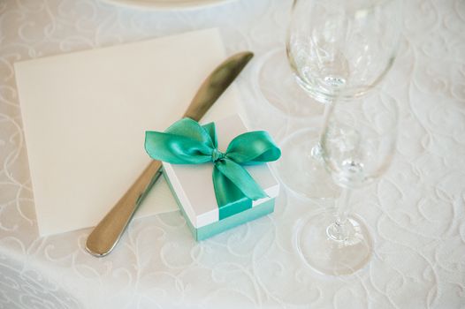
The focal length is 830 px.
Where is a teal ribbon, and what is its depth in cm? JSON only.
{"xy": [224, 164], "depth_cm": 61.4}
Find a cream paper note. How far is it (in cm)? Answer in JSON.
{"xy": [107, 121], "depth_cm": 68.5}
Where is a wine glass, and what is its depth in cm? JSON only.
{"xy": [350, 169], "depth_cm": 58.8}
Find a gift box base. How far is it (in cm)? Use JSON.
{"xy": [226, 221], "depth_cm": 62.2}
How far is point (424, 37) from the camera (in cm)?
74.9
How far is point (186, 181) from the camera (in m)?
0.611
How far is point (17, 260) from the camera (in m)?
0.620
